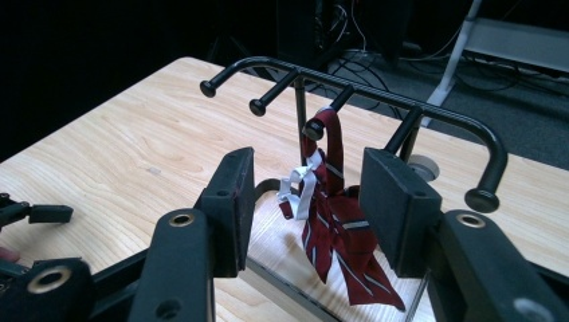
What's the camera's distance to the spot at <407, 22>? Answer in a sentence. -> The depth is 1423mm.
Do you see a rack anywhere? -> yes
